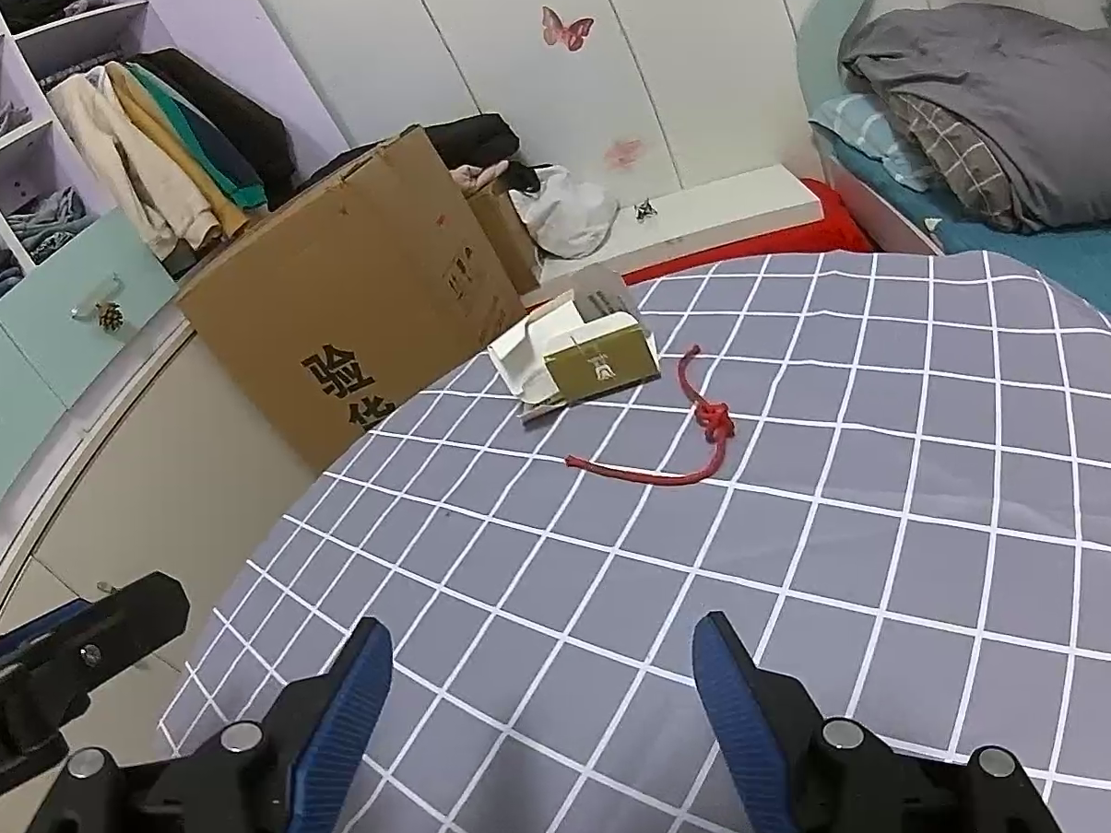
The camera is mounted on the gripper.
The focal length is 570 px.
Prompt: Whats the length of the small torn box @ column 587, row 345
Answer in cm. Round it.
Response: 7 cm

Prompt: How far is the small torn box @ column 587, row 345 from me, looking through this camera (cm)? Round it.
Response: 26 cm

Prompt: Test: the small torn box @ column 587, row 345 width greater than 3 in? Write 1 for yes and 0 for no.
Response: 0

